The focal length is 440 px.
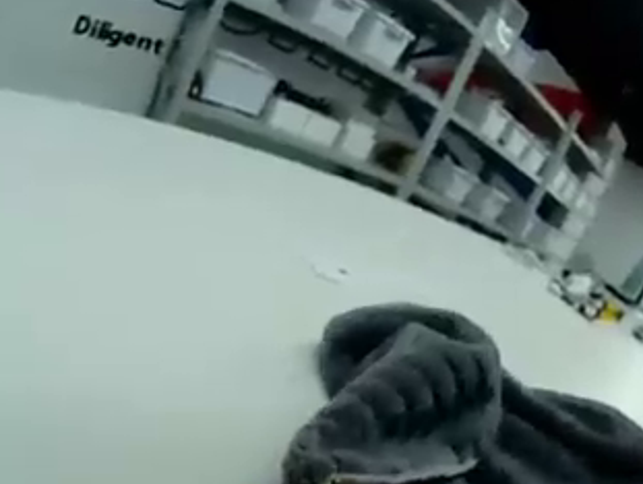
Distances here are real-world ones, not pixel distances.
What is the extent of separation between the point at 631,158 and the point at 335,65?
4.614 metres

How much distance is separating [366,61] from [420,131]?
1.363 meters

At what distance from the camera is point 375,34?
2.101 metres

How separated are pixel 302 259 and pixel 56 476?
13.10 inches

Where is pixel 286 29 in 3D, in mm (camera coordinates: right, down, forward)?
(-193, -1293, 2440)

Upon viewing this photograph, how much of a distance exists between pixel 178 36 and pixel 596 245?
5.323 m

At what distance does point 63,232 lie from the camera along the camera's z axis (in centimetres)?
28.0

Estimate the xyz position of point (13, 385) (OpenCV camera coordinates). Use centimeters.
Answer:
(-13.0, 5.6, 14.5)

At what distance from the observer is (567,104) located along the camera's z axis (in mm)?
4139

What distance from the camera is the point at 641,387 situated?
2.213 feet

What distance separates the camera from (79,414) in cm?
15.1

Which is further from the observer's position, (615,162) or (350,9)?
(615,162)

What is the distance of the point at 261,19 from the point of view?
2.343 meters

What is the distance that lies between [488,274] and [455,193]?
8.080 feet

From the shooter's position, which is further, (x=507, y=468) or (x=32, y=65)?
(x=32, y=65)

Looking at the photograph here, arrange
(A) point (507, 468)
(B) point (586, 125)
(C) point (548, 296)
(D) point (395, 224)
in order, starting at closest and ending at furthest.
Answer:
(A) point (507, 468), (D) point (395, 224), (C) point (548, 296), (B) point (586, 125)

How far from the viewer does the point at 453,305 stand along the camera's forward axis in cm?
53.0

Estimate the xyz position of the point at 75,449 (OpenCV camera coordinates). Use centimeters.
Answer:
(-9.4, 7.6, 13.4)

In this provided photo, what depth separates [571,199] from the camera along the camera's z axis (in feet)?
12.824

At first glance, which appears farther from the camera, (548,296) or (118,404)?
(548,296)

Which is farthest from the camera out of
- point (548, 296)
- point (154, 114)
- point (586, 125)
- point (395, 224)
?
point (586, 125)

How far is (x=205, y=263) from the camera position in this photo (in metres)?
0.336

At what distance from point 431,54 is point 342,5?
136.0cm
